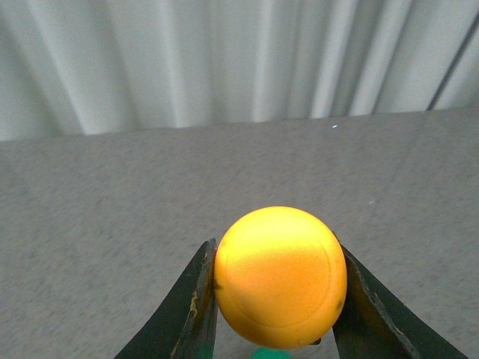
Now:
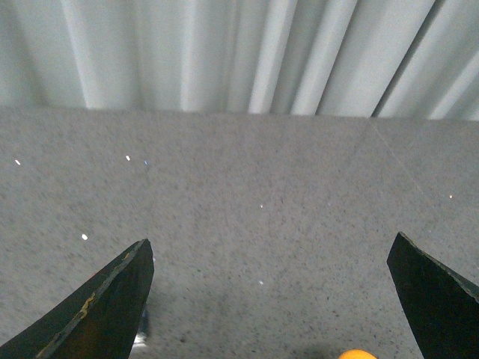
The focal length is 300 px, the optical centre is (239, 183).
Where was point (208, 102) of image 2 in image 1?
[274, 111]
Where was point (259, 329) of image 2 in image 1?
hidden
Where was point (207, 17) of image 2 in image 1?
[275, 39]
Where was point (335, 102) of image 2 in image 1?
[391, 100]
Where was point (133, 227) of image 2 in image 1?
[234, 220]
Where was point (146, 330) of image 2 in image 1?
hidden
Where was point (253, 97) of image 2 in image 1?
[314, 103]
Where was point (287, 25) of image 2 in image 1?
[344, 37]
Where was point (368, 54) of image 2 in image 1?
[422, 52]
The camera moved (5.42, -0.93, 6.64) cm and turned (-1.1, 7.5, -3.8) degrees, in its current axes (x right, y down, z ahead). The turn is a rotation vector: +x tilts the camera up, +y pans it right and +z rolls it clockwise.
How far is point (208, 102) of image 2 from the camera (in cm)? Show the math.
In image 1: (274, 111)
Lens distortion: small
Corrected for the turn = (274, 111) rotated by (1.1, -7.5, 3.8) degrees = (240, 107)
Parallax in x = 240 - 208 = 32 px
Pixels from centre = 240 - 239 = 1 px
Depth = (focal length * move right - pixels from centre * move ahead) / parallax = (300 * 5.42 - 1 * 6.64) / 32 = (1626 - 6.64) / 32 = 1619.36 / 32 = 50.6 cm
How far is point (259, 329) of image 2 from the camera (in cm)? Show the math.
In image 1: hidden, so can't triangulate
Depth: about 27.0 cm
